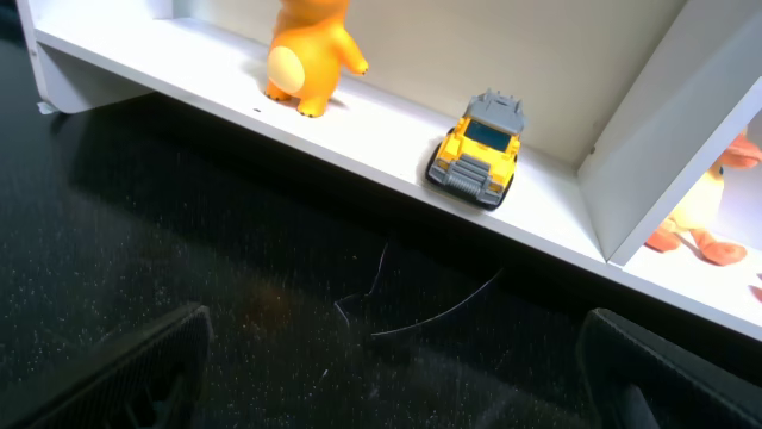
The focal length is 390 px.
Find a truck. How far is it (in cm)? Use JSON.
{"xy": [479, 150], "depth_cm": 27.8}
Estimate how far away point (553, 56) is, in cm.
40.2
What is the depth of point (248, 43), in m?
0.474
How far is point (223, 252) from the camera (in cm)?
31.9
